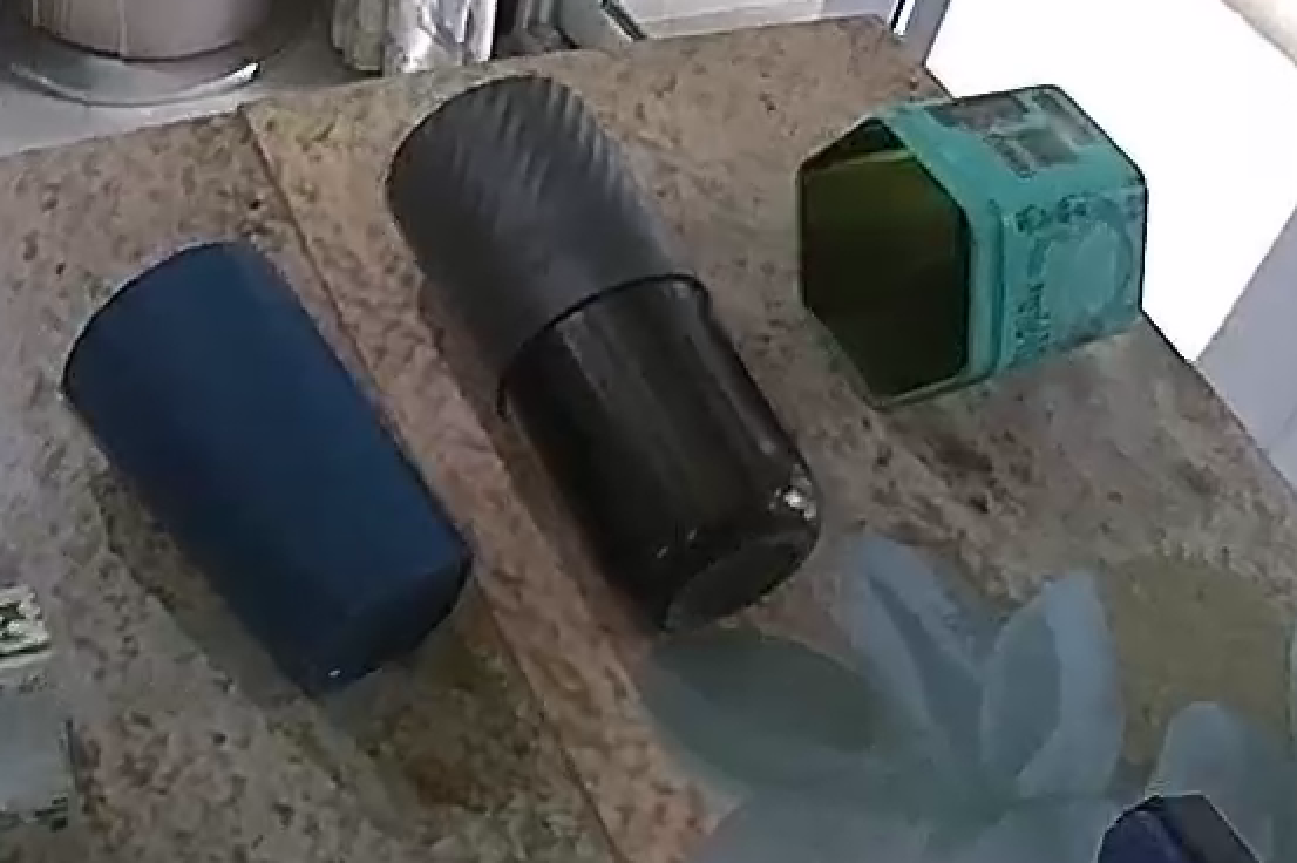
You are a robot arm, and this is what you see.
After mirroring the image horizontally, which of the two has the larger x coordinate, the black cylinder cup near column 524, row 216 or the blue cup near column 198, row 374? The blue cup.
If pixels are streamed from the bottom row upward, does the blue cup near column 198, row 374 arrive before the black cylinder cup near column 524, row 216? Yes.
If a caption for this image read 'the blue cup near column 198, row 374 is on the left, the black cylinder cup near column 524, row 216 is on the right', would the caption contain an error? No.
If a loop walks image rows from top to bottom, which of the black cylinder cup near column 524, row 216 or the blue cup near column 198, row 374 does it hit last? The blue cup.
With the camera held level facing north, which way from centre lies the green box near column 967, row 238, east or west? East.
